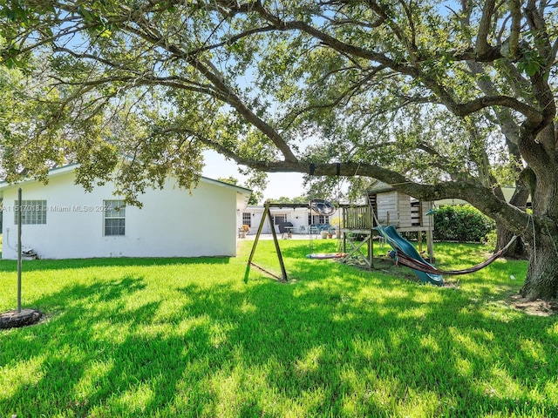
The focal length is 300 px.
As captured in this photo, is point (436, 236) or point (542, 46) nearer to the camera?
point (542, 46)

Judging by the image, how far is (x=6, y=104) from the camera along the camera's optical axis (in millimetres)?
5707

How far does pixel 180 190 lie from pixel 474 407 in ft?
37.2

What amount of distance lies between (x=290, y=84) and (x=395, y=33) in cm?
315

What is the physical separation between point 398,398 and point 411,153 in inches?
341

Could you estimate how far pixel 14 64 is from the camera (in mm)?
3551

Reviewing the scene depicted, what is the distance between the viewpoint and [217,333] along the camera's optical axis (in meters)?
3.70

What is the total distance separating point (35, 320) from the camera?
14.3ft

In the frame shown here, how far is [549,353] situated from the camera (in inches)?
119

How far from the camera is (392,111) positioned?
816 cm

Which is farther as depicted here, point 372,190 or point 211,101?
point 372,190

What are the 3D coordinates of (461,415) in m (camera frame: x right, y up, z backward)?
(1.25, -1.41, -2.08)

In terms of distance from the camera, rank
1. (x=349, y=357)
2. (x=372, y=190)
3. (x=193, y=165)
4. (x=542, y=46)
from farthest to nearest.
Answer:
(x=372, y=190)
(x=193, y=165)
(x=542, y=46)
(x=349, y=357)

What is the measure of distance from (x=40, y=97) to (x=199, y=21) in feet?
12.5

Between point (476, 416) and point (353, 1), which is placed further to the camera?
point (353, 1)

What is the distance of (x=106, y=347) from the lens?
3340mm

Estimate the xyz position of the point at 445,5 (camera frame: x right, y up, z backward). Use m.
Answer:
(3.10, 3.80, -5.67)

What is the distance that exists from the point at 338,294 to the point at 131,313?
3508 millimetres

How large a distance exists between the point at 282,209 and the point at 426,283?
1099 inches

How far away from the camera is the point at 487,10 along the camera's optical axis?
3.64 metres

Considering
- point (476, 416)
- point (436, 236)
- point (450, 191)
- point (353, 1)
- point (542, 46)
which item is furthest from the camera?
point (436, 236)

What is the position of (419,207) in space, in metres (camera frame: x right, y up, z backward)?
(4.82, 0.04, -10.41)

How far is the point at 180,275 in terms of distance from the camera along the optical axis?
7746 millimetres
